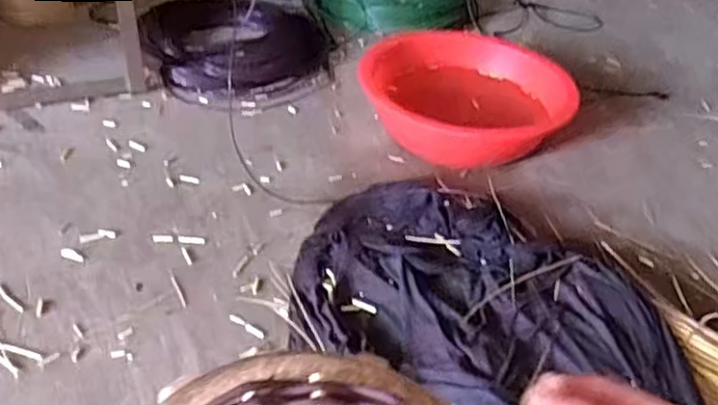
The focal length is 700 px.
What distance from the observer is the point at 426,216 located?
1.47 m

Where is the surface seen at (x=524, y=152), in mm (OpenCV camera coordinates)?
(401, -120, 1683)

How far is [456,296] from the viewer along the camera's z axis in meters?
1.26

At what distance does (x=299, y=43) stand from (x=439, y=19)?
51.5 cm

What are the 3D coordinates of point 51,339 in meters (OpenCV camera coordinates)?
(-0.505, 0.226, 1.142)

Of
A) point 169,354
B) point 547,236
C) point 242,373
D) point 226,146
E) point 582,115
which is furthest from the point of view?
point 582,115

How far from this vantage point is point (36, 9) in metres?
2.12

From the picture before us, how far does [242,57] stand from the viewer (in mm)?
2024

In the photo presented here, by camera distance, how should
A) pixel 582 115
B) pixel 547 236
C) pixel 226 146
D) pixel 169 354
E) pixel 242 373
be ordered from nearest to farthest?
1. pixel 242 373
2. pixel 169 354
3. pixel 547 236
4. pixel 226 146
5. pixel 582 115

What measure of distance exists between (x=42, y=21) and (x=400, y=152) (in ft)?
3.97

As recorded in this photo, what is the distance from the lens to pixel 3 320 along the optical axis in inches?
45.87

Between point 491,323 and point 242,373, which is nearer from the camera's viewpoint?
point 242,373

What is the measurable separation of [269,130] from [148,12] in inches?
21.88

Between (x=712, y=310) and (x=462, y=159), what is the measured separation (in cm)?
63.0

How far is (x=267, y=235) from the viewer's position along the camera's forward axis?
4.591 feet

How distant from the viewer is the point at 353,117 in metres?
1.82

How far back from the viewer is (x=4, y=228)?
135.3cm

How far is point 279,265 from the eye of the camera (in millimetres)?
1326

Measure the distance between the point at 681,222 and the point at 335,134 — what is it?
84.8cm

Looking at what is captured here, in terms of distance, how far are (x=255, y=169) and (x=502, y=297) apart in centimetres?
64.5

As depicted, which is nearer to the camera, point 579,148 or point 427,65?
point 579,148

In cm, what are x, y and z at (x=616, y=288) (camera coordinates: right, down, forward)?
(47.6, 16.0, 128.9)

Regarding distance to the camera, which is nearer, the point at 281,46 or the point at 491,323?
the point at 491,323
